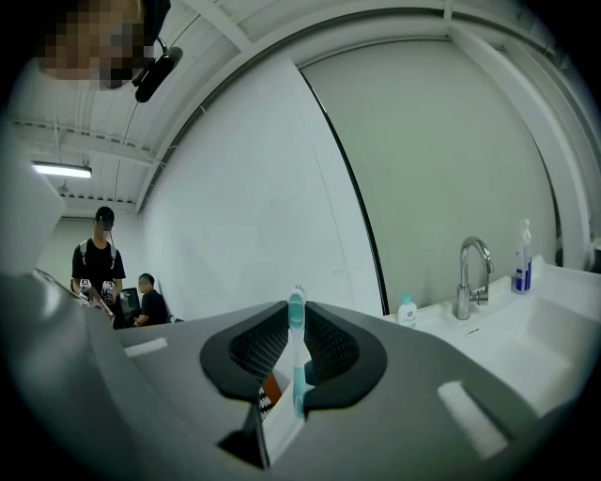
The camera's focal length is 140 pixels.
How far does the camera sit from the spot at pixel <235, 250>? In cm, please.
72.5 centimeters
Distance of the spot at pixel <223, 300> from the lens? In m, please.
0.776 meters
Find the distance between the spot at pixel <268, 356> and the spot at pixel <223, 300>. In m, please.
0.895 meters
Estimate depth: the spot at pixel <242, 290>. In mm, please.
702 millimeters
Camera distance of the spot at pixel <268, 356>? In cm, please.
7.4 centimeters
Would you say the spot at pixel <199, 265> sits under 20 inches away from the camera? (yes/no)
No
